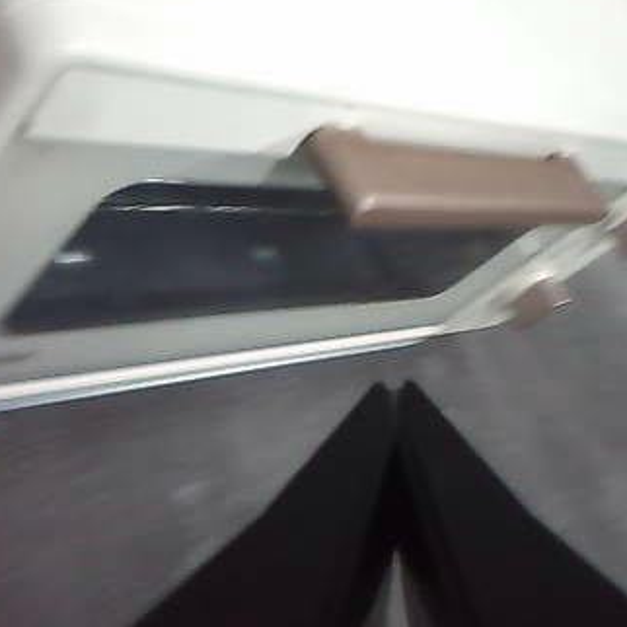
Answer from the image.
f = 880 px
- Lateral offset direction of the cream toaster oven relative to the TCP: left or right?
A. left B. right
- A.
- Is the cream toaster oven still farther away than 49 mm along the line the tool tip is pointing?
A. No B. Yes
- B.
